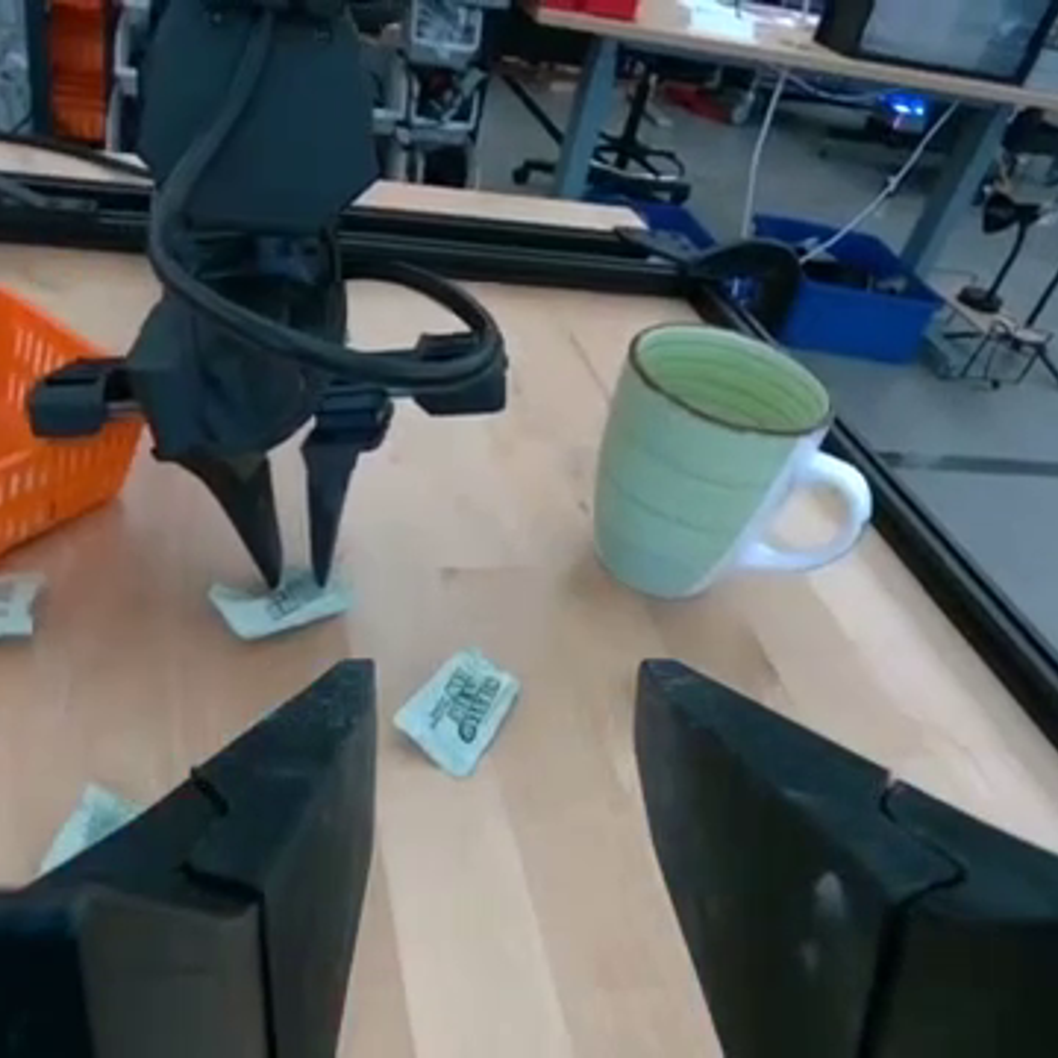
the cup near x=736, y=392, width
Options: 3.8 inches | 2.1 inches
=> 3.8 inches
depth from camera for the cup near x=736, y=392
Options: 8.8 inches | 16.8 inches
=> 16.8 inches
